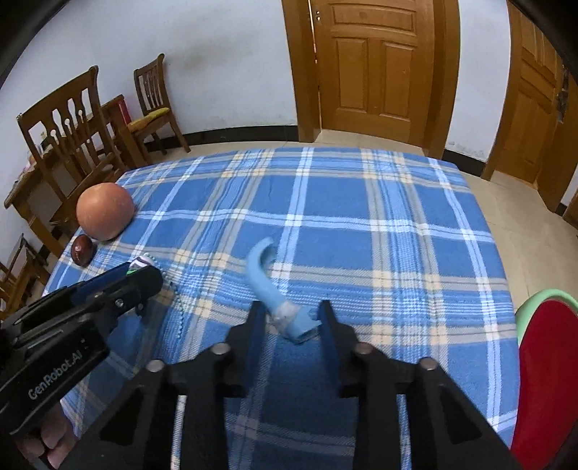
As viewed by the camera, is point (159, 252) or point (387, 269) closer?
point (387, 269)

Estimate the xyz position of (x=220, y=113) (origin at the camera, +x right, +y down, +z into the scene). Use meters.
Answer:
(-0.518, -1.029, 1.365)

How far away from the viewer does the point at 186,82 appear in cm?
115.7

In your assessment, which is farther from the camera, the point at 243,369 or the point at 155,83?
the point at 155,83

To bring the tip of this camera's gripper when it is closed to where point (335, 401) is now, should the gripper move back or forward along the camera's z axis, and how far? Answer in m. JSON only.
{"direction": "back", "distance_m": 0.032}

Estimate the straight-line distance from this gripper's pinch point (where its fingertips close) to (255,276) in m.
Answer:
0.031

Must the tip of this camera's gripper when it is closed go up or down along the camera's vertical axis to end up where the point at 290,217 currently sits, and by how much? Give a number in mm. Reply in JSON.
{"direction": "up", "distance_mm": 64}

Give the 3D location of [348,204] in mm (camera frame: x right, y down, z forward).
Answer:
(49, -39, 180)

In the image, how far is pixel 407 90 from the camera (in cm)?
101.5

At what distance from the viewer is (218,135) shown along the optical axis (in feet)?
5.048

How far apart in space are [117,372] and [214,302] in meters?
0.103

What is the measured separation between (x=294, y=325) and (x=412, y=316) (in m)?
0.072

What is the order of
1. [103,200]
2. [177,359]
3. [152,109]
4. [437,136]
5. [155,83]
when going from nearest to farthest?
[177,359] < [103,200] < [437,136] < [155,83] < [152,109]

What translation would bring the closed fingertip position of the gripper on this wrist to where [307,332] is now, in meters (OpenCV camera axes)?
(0.008, 0.006, -0.017)

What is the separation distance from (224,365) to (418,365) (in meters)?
0.074

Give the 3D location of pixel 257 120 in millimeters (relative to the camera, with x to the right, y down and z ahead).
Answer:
(-232, -927, 1372)

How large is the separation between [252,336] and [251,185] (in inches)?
6.36

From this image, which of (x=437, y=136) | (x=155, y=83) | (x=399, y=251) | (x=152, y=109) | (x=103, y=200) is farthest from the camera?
(x=152, y=109)

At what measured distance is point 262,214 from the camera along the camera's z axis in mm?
186

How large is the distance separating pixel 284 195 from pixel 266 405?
0.167m

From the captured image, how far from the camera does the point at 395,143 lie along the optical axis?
132.4 cm

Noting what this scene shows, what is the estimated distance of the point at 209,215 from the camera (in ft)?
0.641

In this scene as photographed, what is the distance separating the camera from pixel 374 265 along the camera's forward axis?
143 millimetres

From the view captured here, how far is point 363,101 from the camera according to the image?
3.995 ft

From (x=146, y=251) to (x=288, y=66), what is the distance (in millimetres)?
1375

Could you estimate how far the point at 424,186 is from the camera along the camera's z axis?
183 millimetres

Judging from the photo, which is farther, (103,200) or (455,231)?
(103,200)
